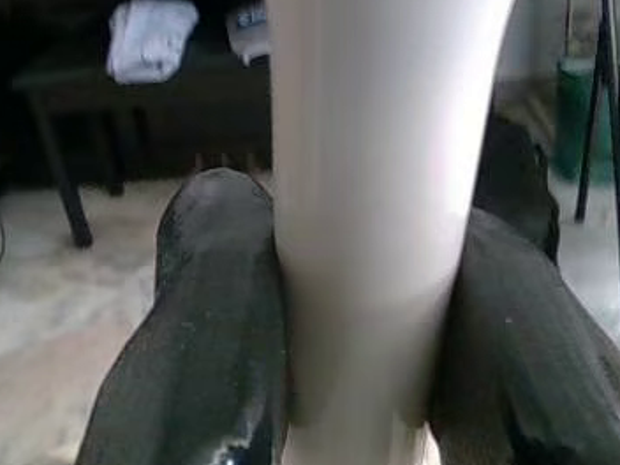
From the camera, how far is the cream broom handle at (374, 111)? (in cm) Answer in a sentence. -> From the viewpoint of this photo, the cream broom handle at (374, 111) is 6.2 cm away.
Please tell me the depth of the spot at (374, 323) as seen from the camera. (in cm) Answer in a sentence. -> Looking through the camera, the spot at (374, 323) is about 7.5 cm away.
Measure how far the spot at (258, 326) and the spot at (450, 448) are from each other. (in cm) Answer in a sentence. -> Measured point to point, the spot at (258, 326) and the spot at (450, 448) are 2.9 cm apart.
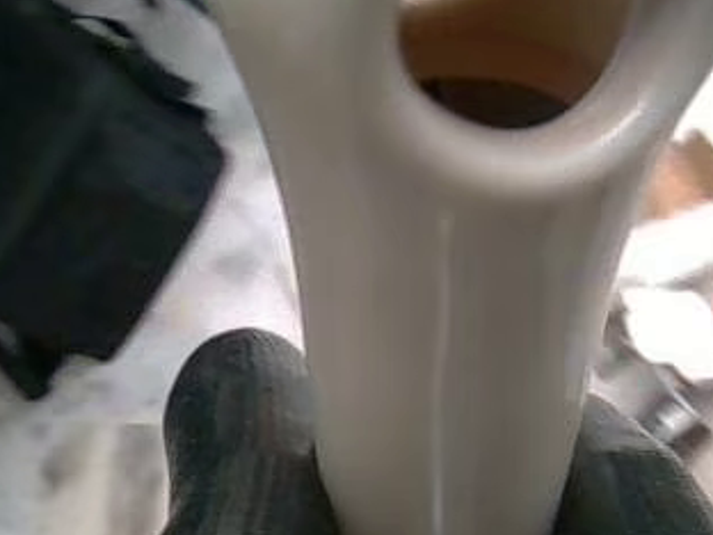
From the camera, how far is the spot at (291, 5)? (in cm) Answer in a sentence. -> From the viewpoint of this photo, the spot at (291, 5) is 6.4 cm away.
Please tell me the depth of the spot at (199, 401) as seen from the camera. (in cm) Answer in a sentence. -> Looking through the camera, the spot at (199, 401) is about 8.5 cm away.
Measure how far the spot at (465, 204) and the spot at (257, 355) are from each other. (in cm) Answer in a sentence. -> Measured point to point, the spot at (465, 204) and the spot at (257, 355) are 4.0 cm apart.
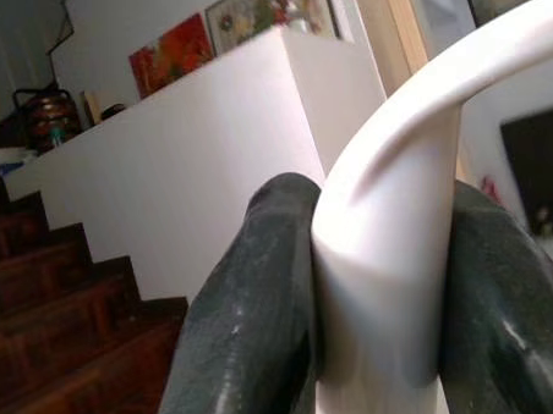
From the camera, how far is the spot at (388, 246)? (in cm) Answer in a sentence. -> From the viewpoint of this photo, the spot at (388, 246) is 6.5 cm away.
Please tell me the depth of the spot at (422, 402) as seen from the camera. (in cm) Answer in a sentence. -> Looking through the camera, the spot at (422, 402) is about 7.9 cm away.
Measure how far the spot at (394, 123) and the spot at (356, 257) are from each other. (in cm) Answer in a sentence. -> Measured point to point, the spot at (394, 123) and the spot at (356, 257) are 1.9 cm apart.
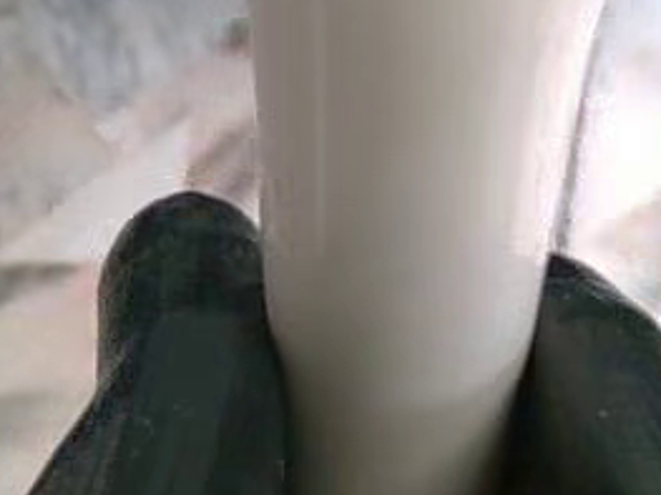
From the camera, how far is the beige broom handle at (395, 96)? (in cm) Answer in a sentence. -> From the viewpoint of this photo, the beige broom handle at (395, 96) is 6.0 cm away.
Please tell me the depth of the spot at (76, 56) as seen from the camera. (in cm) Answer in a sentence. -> Looking through the camera, the spot at (76, 56) is about 130.6 cm away.
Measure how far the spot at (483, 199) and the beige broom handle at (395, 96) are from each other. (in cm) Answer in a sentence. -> Measured point to point, the spot at (483, 199) and the beige broom handle at (395, 96) are 0.9 cm apart.
